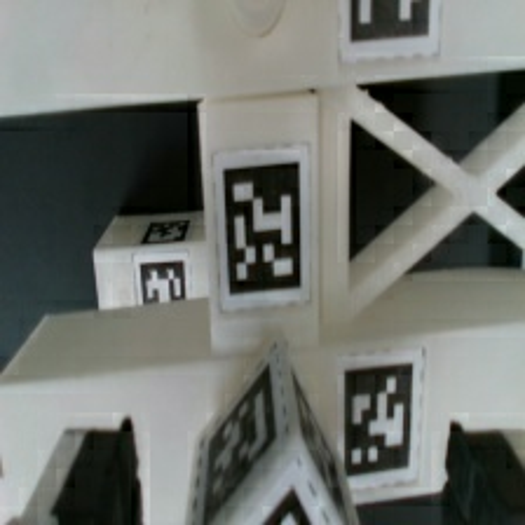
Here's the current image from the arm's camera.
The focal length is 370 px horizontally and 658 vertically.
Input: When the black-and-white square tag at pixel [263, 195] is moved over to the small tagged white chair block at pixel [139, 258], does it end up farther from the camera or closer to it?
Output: farther
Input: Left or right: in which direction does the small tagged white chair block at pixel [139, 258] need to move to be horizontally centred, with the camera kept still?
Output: right
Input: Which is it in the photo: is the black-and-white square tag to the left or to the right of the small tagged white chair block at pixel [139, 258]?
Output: right
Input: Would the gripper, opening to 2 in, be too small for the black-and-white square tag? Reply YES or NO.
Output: NO
